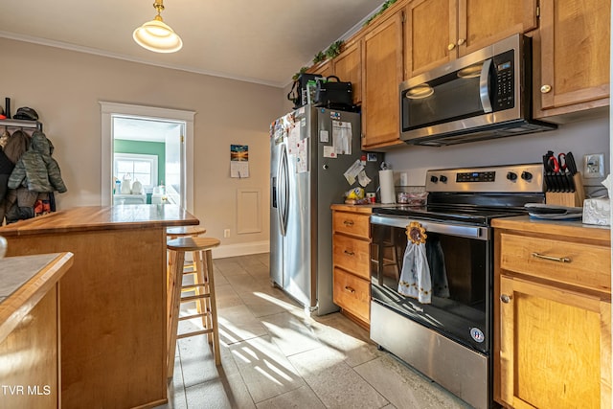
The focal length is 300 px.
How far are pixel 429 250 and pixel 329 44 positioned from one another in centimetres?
269

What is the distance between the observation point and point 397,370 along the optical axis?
1.68 meters

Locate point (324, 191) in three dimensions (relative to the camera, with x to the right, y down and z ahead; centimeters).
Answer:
(14, -11, 239)

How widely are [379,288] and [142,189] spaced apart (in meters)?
6.11

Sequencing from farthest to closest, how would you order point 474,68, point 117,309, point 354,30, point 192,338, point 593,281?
point 354,30 > point 192,338 > point 474,68 > point 117,309 > point 593,281

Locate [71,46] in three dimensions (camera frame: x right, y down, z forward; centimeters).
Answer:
(-261, -176, 331)

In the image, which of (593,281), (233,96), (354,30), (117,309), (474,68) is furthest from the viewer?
(233,96)

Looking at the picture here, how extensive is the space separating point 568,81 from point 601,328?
1.03m

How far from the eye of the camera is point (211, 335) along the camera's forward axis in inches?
79.5

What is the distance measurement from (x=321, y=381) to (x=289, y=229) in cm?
132

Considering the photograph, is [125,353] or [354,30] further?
[354,30]

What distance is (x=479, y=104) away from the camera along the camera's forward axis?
1634mm

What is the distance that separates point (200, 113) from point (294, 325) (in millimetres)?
3103

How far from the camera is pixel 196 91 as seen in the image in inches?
158

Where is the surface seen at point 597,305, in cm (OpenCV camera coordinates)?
(99, 34, 102)

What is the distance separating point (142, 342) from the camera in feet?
4.46

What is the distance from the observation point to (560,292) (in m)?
1.10

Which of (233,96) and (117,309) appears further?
(233,96)

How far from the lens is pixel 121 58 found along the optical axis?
140 inches

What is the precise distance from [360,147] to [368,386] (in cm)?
173

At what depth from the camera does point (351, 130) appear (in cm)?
247

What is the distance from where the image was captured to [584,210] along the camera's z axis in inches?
45.3

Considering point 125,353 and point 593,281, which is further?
point 125,353
